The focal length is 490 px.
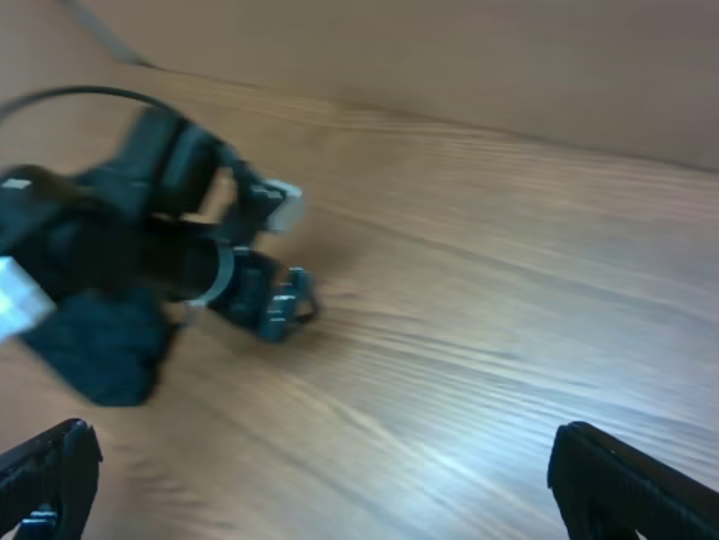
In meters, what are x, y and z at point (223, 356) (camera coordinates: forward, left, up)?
(0.594, 0.169, -0.107)

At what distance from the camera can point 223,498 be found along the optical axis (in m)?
0.525

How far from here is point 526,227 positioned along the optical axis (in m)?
0.553

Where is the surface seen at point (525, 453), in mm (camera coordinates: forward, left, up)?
(468, -155, -172)

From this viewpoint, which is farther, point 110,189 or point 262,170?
point 262,170

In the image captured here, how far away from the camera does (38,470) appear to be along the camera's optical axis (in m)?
0.072

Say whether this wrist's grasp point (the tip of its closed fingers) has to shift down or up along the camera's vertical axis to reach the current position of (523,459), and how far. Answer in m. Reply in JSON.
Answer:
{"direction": "down", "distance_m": 0.143}

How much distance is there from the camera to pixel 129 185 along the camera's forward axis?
0.319m

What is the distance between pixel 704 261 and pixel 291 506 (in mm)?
478

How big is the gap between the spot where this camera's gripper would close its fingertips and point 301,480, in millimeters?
460

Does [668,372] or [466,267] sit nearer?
[668,372]

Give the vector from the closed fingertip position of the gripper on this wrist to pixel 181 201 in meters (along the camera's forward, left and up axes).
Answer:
(0.245, 0.120, 0.083)

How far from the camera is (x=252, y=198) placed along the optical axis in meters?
0.410

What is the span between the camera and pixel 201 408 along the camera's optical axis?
57.4 cm

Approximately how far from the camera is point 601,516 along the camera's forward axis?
0.085 metres

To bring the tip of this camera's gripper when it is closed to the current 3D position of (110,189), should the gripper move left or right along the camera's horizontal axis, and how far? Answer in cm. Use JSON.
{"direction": "left", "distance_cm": 16.5}

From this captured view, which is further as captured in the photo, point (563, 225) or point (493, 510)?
point (563, 225)

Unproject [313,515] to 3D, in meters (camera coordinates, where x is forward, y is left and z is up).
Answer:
(0.495, 0.047, -0.251)

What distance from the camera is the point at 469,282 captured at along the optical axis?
0.547 meters

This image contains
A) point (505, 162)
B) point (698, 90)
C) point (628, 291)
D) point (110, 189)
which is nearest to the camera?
point (110, 189)

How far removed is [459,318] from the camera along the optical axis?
534mm

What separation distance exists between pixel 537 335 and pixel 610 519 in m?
0.445

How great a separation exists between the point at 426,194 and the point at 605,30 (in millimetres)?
250

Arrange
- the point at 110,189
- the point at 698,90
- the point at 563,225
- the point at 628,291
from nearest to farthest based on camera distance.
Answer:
1. the point at 110,189
2. the point at 698,90
3. the point at 628,291
4. the point at 563,225

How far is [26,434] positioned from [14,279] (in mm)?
514

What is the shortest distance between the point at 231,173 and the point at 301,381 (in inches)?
10.52

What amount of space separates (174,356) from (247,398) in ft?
0.409
